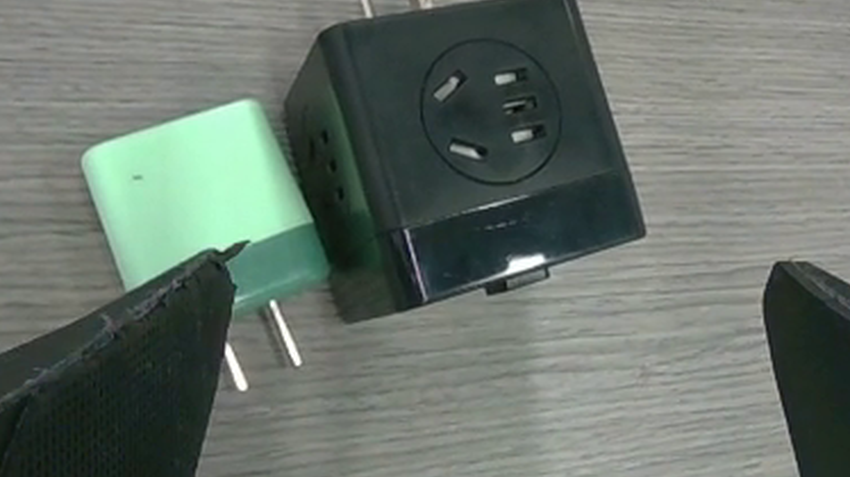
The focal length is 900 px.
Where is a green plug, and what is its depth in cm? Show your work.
Location: (185, 187)
Endpoints: (124, 280), (310, 214)
Size in pixels = √((310 - 124)² + (280 - 214)²) = 197 px
True size ≈ 4.0 cm
Depth = focal length · true size / size in pixels = 900 · 4.0 / 197 = 18.3 cm
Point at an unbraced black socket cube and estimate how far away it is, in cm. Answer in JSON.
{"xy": [451, 130], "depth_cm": 18.1}
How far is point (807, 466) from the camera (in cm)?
13.2
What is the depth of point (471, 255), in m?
0.177
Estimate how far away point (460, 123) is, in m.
0.182
